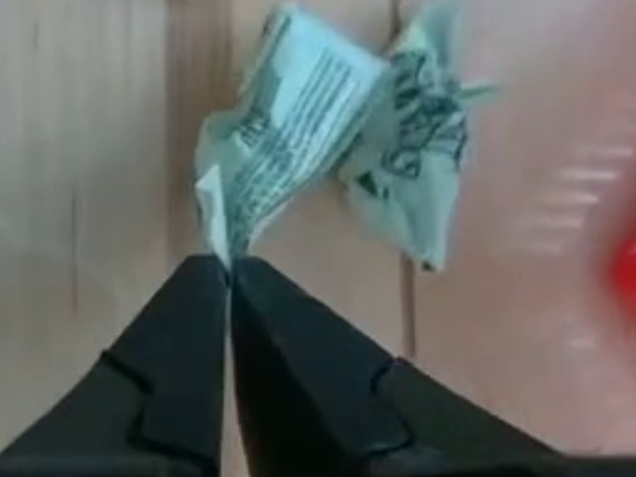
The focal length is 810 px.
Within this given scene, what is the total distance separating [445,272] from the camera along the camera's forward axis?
15.5 cm

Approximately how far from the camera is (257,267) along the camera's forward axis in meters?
0.11

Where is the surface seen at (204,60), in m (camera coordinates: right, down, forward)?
(-0.019, -0.030, 0.134)

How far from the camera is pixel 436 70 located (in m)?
0.14

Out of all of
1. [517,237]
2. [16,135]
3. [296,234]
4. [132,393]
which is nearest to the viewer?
[132,393]

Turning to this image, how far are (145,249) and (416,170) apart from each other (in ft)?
0.15

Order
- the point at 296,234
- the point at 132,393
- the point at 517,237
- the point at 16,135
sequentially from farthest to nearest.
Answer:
1. the point at 517,237
2. the point at 296,234
3. the point at 16,135
4. the point at 132,393

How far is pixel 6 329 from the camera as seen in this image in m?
0.12

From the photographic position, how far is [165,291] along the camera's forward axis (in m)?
0.09

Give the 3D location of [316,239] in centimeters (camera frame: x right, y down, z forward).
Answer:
(-0.1, 0.0, 14.3)

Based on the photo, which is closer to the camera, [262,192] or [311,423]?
[311,423]

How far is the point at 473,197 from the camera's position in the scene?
0.16m

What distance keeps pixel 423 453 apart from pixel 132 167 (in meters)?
0.08

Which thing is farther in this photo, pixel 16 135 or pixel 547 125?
pixel 547 125

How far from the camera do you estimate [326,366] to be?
0.08 metres

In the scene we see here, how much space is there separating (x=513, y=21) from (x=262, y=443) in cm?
10.5

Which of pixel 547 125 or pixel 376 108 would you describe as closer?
pixel 376 108

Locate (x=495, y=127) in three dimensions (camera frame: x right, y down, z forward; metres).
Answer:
(0.033, -0.021, 0.162)

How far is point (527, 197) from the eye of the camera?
0.540 ft

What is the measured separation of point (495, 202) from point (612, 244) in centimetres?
2.9

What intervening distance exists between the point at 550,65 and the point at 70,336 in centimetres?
10.7

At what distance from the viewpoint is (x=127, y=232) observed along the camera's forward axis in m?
0.13
